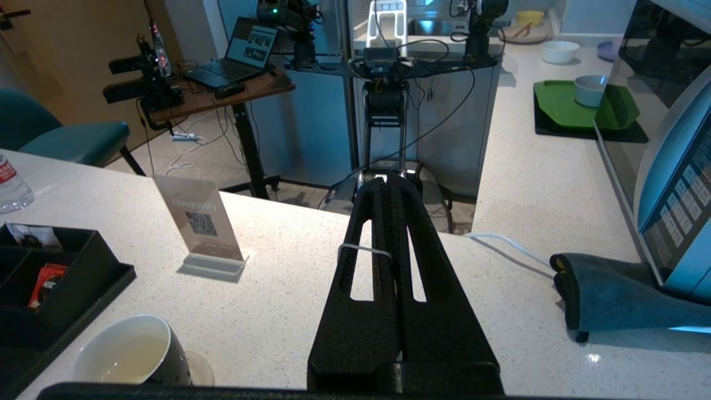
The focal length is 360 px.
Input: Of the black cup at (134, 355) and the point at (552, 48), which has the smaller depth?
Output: The black cup at (134, 355)
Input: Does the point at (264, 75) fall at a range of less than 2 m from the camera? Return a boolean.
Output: True
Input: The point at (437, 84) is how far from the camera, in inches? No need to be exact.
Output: About 55 in
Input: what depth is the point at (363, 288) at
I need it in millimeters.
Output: About 504 mm
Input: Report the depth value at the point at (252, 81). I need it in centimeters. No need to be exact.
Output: About 136 cm
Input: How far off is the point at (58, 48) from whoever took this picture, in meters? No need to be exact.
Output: About 2.12 m
